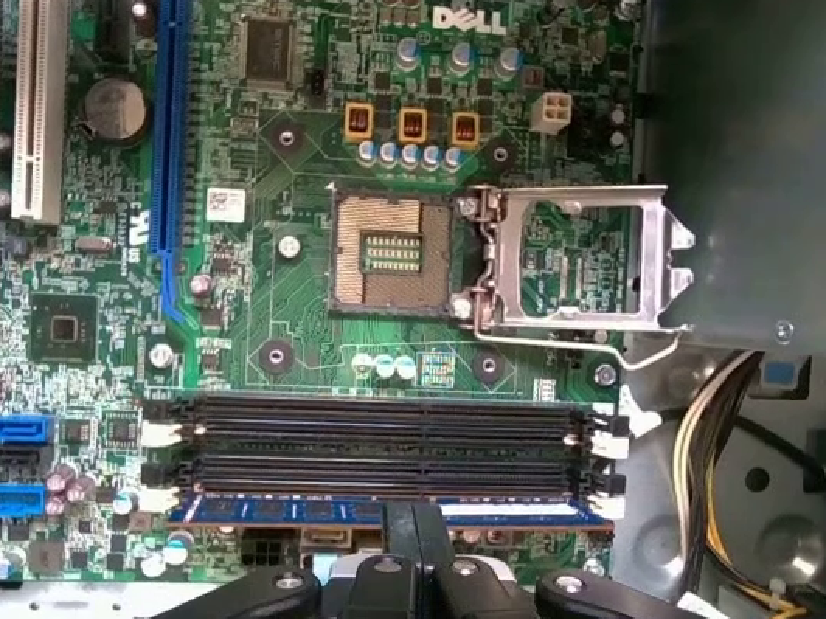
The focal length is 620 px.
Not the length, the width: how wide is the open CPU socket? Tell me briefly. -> Best guess: 1.6 inches.
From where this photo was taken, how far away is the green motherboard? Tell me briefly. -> Approximately 8.3 inches.
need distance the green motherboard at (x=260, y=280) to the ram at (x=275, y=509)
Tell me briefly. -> ~3.0 inches
